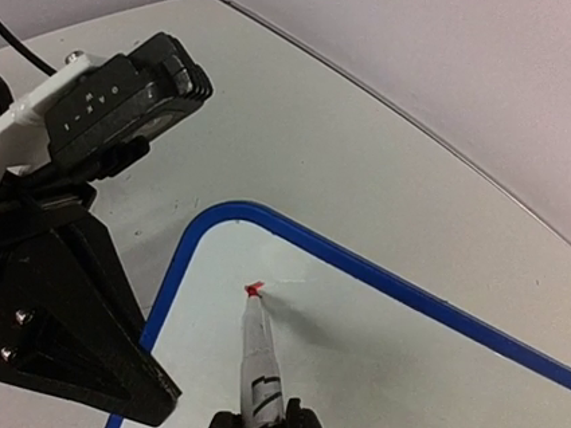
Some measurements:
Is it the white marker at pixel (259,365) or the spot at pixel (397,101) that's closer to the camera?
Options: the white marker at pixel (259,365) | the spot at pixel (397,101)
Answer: the white marker at pixel (259,365)
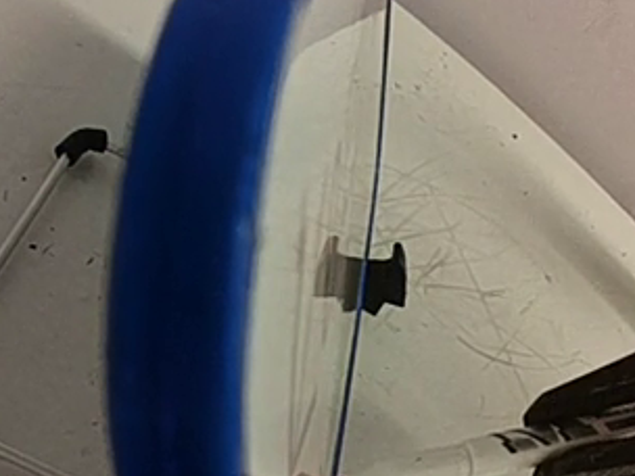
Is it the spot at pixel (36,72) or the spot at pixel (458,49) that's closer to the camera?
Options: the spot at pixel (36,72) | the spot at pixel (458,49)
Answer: the spot at pixel (36,72)
